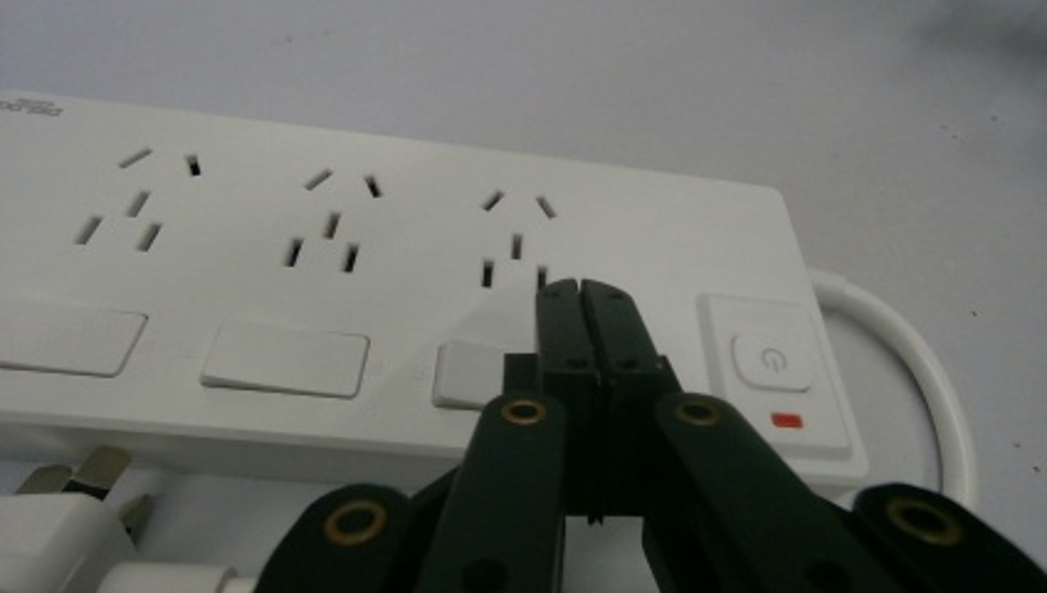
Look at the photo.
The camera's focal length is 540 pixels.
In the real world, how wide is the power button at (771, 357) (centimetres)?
Somewhere near 1.8 centimetres.
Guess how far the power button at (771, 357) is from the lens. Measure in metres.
It's about 0.119 metres away.
